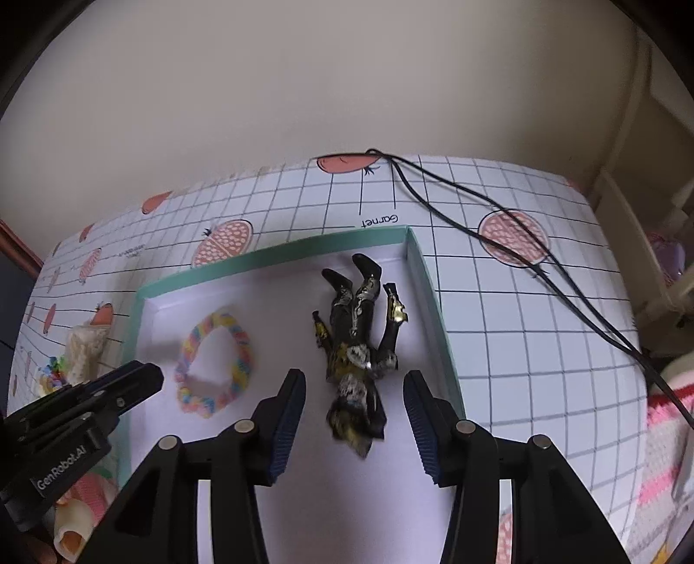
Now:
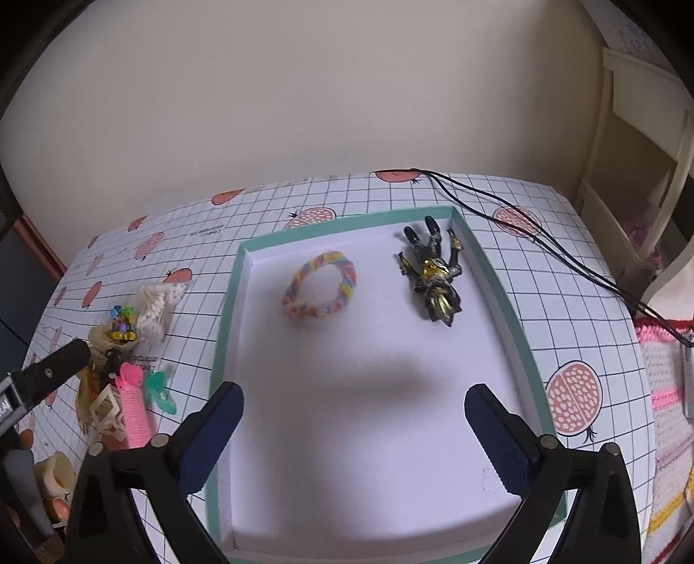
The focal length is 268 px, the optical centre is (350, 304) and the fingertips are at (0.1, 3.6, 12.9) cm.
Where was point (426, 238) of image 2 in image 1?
[356, 289]
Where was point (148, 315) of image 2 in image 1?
[73, 372]
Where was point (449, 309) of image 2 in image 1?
[361, 441]
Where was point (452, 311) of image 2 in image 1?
[369, 438]
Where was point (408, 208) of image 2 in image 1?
[344, 230]
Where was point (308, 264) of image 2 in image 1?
[197, 329]
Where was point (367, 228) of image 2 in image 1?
[285, 264]
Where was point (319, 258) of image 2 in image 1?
[208, 322]
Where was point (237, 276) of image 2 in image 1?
[135, 336]
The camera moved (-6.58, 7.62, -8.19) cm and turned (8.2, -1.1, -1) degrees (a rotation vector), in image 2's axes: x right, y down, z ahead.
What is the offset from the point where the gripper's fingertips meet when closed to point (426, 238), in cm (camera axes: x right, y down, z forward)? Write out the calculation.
In image 1: (356, 289)
Lens distortion: small
With the camera's turn undone = (356, 289) rotated by (-8.2, 1.1, 1) degrees = (361, 328)
Shift in y = 328 - 238 = 90 px
Pixels from centre = 328 - 304 = 24 px
Depth = (focal length * move down - pixels from centre * move ahead) / shift = (268 * 7.62 - 24 * (-8.19)) / 90 = (2042.16 - (-196.56)) / 90 = 2238.72 / 90 = 24.9 cm
Right of the camera: about 7.4 cm
Down from the camera: about -6.5 cm
From the fingertips = (right, down, depth) - fingertips = (7.4, -6.5, 24.9) - (0.1, 3.6, 12.9) = (7.3, -10.1, 12.0) cm
Between the fingers? no
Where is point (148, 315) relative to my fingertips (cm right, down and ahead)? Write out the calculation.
In image 1: (73, 372)
Lens distortion: too large to triangulate
Estimated depth: about 23.0 cm
Right of the camera: about -22.0 cm
Down from the camera: about 1.2 cm
From the fingertips = (right, down, depth) - fingertips = (-22.0, 1.2, 23.0) - (0.1, 3.6, 12.9) = (-22.1, -2.4, 10.1) cm
Between the fingers? no
